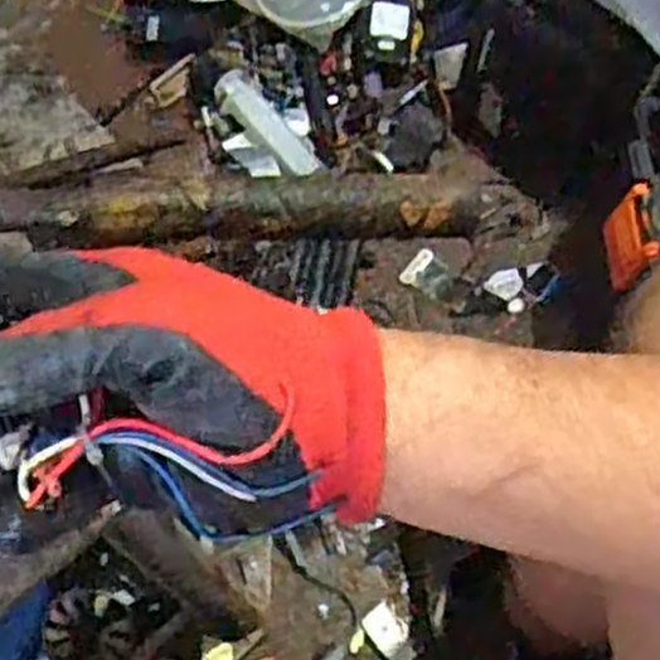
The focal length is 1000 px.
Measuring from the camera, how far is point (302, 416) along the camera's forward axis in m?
0.297

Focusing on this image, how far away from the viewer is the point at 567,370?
30.6 cm

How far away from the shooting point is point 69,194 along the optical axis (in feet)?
1.684

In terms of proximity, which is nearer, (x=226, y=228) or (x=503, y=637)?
(x=226, y=228)

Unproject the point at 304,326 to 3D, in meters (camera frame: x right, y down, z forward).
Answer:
(-0.008, -0.001, 0.301)

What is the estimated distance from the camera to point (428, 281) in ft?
2.965

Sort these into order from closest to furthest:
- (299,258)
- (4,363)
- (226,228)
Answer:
(4,363), (226,228), (299,258)

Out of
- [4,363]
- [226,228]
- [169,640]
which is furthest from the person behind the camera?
[169,640]

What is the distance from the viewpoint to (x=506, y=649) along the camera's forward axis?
77.4 cm

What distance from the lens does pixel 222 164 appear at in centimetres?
94.5

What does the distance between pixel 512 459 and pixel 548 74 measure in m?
0.656

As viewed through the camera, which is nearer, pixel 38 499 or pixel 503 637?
pixel 38 499

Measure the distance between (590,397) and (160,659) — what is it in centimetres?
54.5

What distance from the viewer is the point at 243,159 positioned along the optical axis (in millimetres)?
938

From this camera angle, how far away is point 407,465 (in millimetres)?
303

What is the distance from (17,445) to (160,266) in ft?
0.238

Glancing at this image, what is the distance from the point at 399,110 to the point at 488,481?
0.717m

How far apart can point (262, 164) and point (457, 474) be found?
0.673 metres

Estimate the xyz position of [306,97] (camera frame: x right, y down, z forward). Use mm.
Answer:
(-23, -218, 963)

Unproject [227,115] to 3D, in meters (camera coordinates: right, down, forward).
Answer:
(-0.096, -0.199, 0.939)

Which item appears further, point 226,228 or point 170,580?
point 170,580

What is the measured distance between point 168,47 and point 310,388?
78.7cm

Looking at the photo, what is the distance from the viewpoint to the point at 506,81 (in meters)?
0.911
